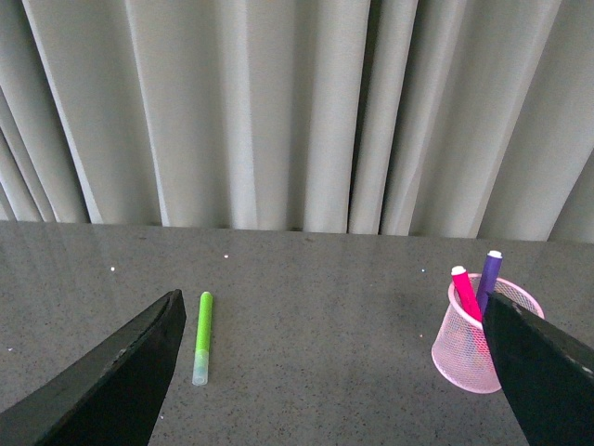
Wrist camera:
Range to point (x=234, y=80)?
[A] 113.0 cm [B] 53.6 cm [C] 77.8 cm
B
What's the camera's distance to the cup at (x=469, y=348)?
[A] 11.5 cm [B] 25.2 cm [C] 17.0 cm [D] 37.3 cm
D
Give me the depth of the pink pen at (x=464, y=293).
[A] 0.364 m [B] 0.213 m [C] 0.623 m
A
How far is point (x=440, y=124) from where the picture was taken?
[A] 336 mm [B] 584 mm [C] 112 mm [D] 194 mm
B
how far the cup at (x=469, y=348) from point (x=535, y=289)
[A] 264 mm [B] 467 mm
A
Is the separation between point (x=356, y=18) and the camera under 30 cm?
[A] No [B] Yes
A
